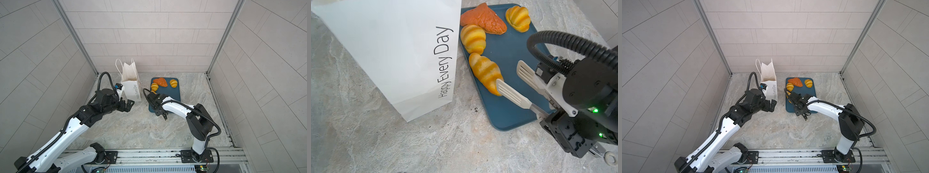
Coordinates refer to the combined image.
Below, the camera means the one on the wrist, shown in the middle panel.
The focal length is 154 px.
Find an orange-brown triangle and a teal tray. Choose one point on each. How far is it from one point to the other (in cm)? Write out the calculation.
Orange-brown triangle: at (481, 18), depth: about 45.2 cm
Teal tray: at (509, 112), depth: about 39.6 cm
Difference across the image: about 26.0 cm
Depth difference = 45.2 - 39.6 = 5.6 cm
Total distance = sqrt(difference across the image^2 + depth difference^2) = sqrt(26.0^2 + 5.6^2) = 26.6 cm
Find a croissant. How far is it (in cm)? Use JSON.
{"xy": [485, 73], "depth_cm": 38.2}
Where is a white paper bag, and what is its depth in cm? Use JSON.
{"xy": [399, 41], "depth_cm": 15.6}
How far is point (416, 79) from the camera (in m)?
0.224
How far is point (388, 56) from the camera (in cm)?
16.4
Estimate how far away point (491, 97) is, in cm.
40.2
